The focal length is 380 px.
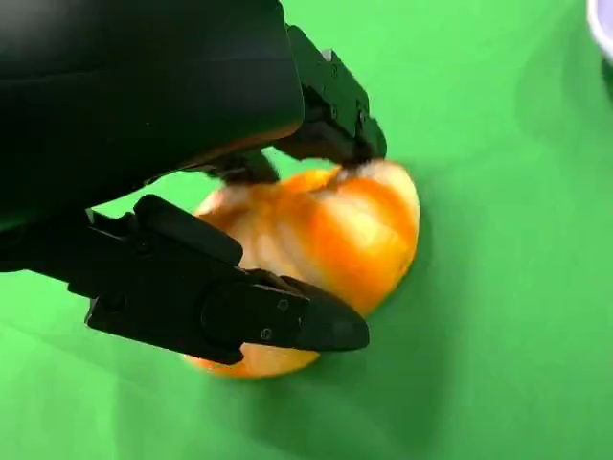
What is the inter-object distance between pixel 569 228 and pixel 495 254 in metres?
0.028

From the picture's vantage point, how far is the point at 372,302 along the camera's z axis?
0.484 ft

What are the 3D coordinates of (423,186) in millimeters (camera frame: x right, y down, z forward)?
(54, -22, 183)

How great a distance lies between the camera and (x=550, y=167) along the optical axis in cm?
15.9

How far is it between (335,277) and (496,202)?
3.10 inches

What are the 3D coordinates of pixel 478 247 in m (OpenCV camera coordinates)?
(0.068, 0.007, 0.153)

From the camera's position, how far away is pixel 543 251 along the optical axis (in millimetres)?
141

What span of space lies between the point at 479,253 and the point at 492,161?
0.163 ft

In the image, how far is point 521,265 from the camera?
142mm

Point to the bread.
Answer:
(326, 231)

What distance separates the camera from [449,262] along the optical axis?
0.155m

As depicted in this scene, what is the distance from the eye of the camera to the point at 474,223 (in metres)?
0.160

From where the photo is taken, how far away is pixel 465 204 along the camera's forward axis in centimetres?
16.8

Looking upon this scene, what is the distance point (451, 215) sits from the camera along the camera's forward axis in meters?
0.167

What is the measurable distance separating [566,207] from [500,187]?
0.027 meters
